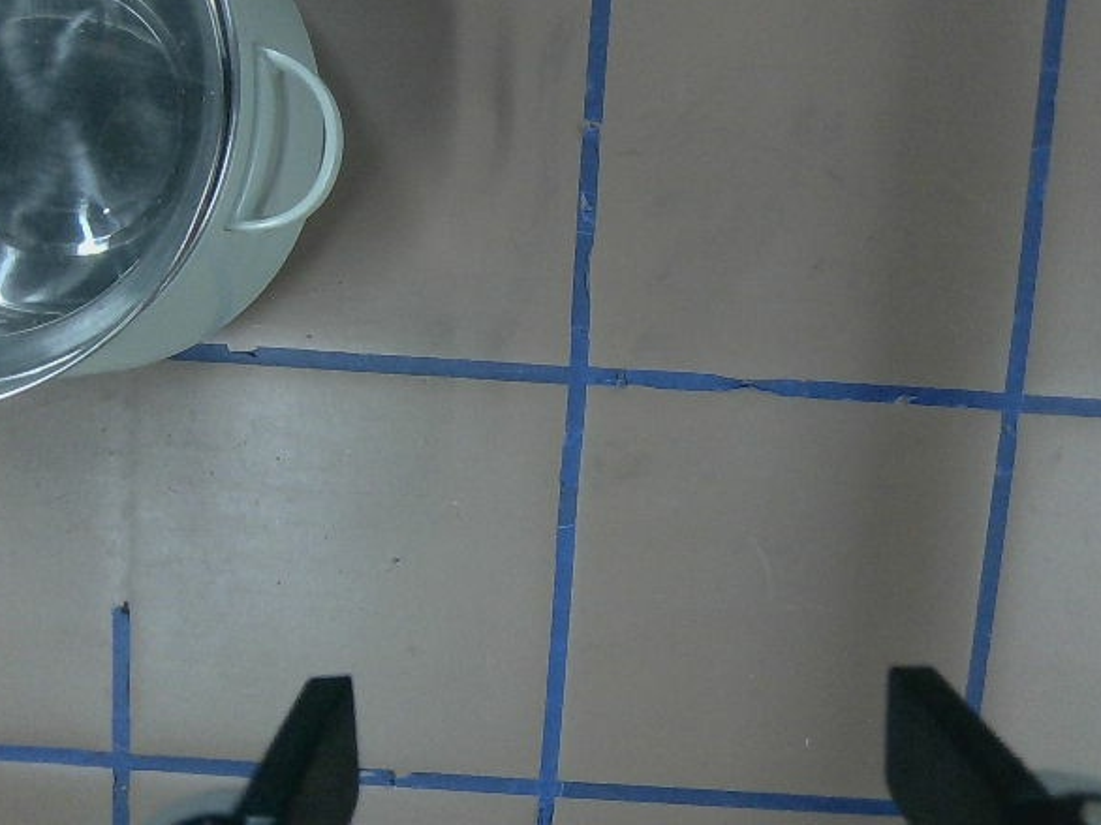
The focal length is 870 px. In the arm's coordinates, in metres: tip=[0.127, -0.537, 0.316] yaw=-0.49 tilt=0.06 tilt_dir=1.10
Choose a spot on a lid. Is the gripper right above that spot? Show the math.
Lid: at (85, 59)
Where the gripper would land: (576, 452)
Error right in the picture ≈ -0.222 m
Error up in the picture ≈ 0.195 m
Picture right, in the arm's axes = (cos(yaw), sin(yaw)) = (cos(-0.49), sin(-0.49)) = (0.882, -0.471)
Picture up, in the arm's axes = (-sin(yaw), cos(yaw)) = (0.471, 0.882)
Move = error right × picture right + error up × picture up = -0.222 × (0.882, -0.471) + 0.195 × (0.471, 0.882) = (-0.104, 0.277) m
Target = tip + move = (0.127, -0.537) + (-0.104, 0.277) = (0.023, -0.260) m
Distance to move = √((-0.104)² + 0.277²) = 0.296 m
Lined up (within 0.02 m)? 0.296 ≥ 0.02, so no
